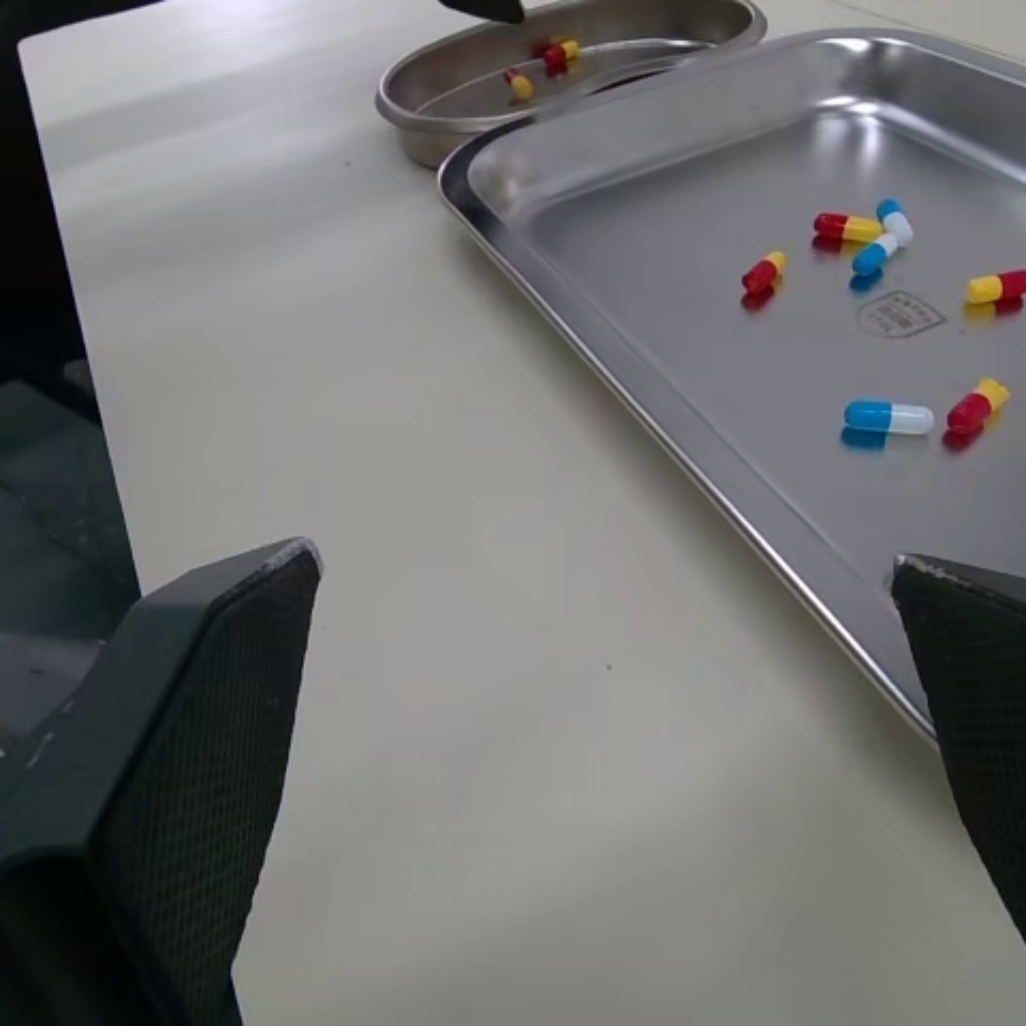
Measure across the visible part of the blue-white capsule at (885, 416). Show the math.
Actual size ≈ 2.2 cm
Endpoints: (845, 413), (932, 420)
Size in pixels = sqrt((932 - 845)^2 + (420 - 413)^2) = 87 px
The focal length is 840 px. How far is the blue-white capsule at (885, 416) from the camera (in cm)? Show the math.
Distance from the camera = focal length * actual size / size in pixels = 840 * 2.2 / 87 = 21.2 cm
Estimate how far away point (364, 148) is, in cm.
38.9
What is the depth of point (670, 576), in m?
0.198
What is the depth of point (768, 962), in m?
0.137
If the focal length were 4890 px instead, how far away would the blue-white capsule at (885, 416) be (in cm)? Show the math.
Distance from the camera = focal length * actual size / size in pixels = 4890 * 2.2 / 87 = 123.7 cm
